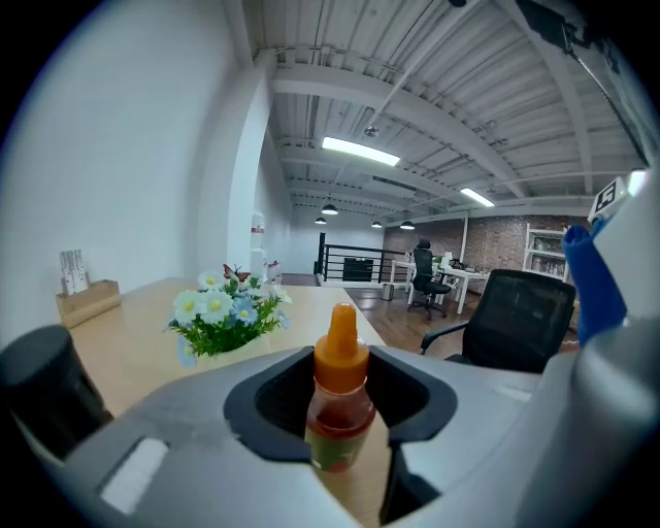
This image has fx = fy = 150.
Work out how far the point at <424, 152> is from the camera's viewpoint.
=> 91.1 in.
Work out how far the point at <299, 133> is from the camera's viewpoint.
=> 90.1 in.
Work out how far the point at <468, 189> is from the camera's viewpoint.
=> 89.3 in.
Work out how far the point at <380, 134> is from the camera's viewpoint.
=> 83.5 in.
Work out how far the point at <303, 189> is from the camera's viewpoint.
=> 174.1 in.
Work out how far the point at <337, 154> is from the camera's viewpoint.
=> 114.5 in.
